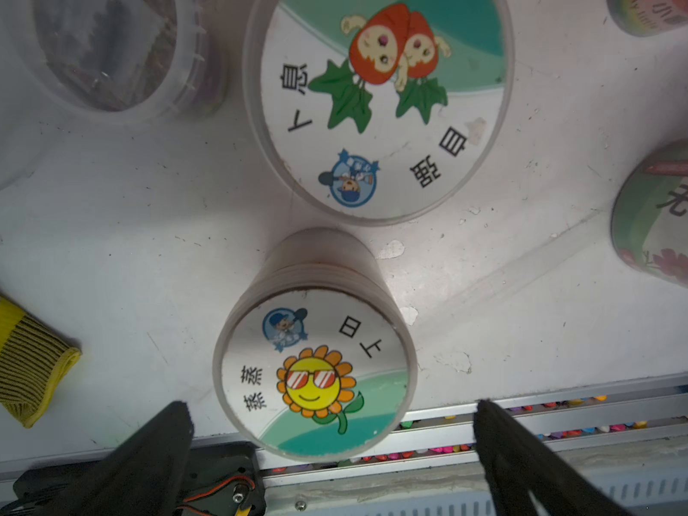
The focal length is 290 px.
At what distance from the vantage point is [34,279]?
19.0cm

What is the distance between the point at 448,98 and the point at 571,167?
0.144m

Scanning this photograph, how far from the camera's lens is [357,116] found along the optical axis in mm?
91

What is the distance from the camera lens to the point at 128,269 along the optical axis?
19.1 cm

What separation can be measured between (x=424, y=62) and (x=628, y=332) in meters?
0.252

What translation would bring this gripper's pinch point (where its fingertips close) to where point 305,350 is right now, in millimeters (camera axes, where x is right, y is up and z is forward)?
(-13, 15, 19)

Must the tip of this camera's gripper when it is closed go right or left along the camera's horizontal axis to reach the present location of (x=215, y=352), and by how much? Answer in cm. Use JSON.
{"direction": "left", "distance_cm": 4.9}

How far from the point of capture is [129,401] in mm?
221

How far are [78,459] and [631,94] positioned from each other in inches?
18.39

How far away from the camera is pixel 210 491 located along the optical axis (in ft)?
0.816

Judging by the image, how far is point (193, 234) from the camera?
186 mm

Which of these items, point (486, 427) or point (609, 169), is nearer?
point (486, 427)

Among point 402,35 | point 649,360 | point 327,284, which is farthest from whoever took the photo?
point 649,360

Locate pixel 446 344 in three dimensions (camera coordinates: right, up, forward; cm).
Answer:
(7.6, -6.0, 21.7)

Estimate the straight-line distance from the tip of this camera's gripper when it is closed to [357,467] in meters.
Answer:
0.199

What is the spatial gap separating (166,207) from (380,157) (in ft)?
0.494

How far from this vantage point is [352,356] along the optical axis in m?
0.116

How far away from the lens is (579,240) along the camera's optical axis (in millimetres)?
198

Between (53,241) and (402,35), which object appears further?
(53,241)

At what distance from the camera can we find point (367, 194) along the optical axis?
0.099m

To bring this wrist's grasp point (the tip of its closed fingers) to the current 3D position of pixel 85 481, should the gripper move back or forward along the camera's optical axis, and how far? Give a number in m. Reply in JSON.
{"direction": "back", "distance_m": 0.035}

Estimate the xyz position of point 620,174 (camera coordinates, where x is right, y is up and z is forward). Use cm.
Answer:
(17.4, 5.0, 18.7)

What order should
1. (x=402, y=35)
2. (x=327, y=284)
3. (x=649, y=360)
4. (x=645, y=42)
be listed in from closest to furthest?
1. (x=402, y=35)
2. (x=327, y=284)
3. (x=645, y=42)
4. (x=649, y=360)

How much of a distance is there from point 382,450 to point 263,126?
0.254m

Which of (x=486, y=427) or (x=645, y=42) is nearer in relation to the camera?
(x=486, y=427)

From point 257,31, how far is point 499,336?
22.5cm

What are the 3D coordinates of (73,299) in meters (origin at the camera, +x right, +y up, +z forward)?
(-0.187, -0.027, 0.195)
